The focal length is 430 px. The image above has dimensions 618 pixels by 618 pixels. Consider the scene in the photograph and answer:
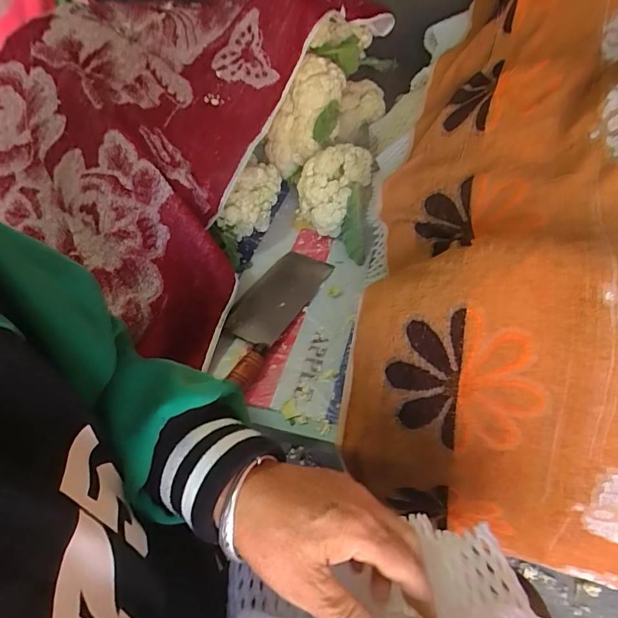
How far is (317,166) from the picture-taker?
25.32 inches

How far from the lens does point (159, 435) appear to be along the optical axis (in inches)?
10.35

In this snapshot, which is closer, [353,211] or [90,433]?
[90,433]

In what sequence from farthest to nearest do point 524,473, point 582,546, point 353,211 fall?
point 353,211 > point 582,546 > point 524,473

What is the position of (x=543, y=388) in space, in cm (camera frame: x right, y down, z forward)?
(21.3, 7.2, 39.0)

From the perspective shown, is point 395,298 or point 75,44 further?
point 75,44

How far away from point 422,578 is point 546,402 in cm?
22.2

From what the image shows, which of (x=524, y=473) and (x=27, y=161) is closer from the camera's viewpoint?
(x=524, y=473)

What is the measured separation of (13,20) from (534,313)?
0.926 metres

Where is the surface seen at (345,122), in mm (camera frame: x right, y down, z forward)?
(67, -341, 789)

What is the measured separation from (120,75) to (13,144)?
0.158 m

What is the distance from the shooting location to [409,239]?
53.1 centimetres

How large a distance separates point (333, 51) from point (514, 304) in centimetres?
52.7

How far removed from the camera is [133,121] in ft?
1.778

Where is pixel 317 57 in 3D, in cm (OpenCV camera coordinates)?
(1.4, -39.9, 68.0)

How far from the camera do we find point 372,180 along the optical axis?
0.670 m

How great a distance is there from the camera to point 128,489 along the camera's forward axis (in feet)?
0.832

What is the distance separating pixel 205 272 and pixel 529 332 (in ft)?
1.155

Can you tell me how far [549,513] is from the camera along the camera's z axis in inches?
17.90

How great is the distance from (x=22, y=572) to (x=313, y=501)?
0.466 ft

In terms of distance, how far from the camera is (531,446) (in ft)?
1.351

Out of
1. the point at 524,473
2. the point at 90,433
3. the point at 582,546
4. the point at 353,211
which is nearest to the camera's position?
the point at 90,433

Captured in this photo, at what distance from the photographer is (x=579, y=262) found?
1.278ft
